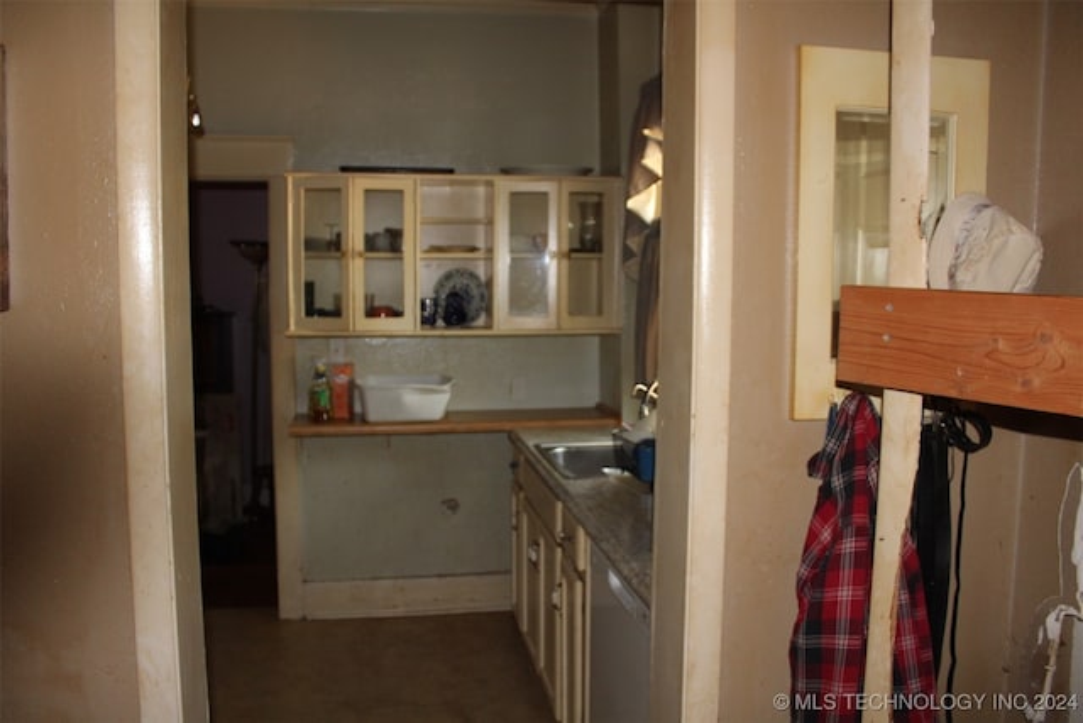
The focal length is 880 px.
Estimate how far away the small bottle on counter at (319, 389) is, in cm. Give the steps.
Endpoints: (319, 362), (319, 422)
Real size ≈ 26.0 cm
Size in pixels = 422 - 362 = 60 px
Distance from the camera = focal length × real size / size in pixels = 880 × 26.0 / 60 = 381.3 cm
